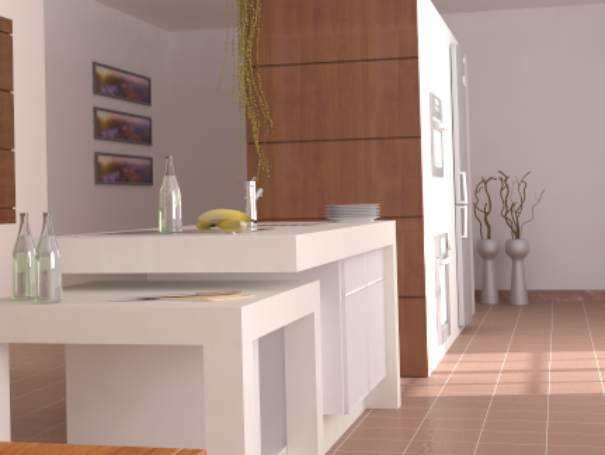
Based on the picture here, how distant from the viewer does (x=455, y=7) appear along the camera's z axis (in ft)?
34.9

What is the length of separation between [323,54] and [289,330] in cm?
286

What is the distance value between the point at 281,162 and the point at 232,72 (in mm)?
5035

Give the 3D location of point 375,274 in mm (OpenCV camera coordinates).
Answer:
(290, 188, 5125)

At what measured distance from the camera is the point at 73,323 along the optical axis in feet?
9.88

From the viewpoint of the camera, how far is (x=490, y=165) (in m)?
10.9

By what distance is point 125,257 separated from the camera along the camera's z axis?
3484 mm

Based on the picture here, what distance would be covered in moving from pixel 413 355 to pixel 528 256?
187 inches

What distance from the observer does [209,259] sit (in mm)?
3436

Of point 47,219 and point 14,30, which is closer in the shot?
point 47,219

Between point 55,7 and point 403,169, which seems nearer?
point 403,169

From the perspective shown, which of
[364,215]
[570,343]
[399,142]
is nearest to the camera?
[364,215]

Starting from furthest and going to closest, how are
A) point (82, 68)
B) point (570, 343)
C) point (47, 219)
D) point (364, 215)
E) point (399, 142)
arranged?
point (82, 68)
point (570, 343)
point (399, 142)
point (364, 215)
point (47, 219)

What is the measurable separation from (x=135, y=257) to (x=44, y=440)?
1.54 meters

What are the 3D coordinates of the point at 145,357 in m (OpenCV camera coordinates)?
(-0.44, 0.36, 3.48)

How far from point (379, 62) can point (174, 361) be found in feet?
10.6

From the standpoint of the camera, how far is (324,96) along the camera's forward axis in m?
6.42

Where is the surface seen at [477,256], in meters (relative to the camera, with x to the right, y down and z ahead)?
(1.49, 0.24, 10.98)

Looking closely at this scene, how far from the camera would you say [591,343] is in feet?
25.5

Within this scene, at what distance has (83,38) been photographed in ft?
30.5

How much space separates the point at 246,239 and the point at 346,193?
3032mm

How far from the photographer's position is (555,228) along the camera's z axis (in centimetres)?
1086

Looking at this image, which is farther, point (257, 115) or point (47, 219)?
point (257, 115)
